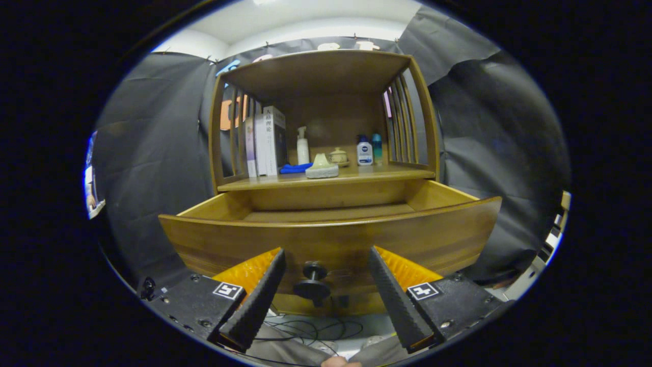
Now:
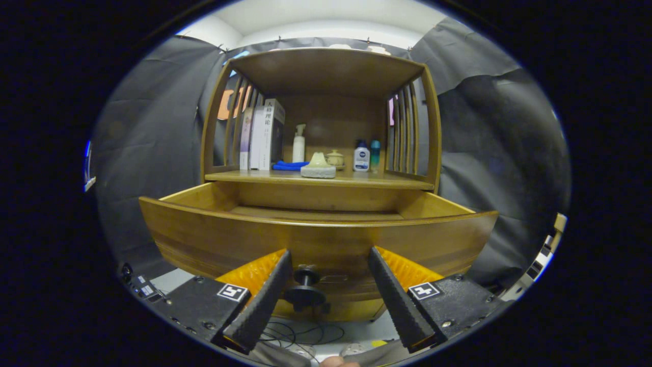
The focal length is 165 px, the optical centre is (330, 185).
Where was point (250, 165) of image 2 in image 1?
[259, 172]
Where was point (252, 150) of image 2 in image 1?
[259, 158]
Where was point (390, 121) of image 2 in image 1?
[387, 113]
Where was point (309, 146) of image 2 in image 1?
[313, 147]
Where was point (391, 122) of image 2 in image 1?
[389, 114]
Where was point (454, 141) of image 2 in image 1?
[454, 127]
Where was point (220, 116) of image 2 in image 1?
[222, 127]
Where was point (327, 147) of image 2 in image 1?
[330, 145]
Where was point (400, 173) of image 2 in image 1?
[403, 163]
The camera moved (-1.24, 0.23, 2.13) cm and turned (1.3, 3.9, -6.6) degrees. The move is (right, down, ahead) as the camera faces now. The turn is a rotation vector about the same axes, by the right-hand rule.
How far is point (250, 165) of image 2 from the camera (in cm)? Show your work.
In image 1: (259, 172)
Lens distortion: too large to triangulate
Depth ≈ 48.2 cm
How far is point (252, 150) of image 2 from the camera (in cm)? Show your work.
In image 1: (259, 158)
Lens distortion: too large to triangulate
Depth ≈ 47.1 cm
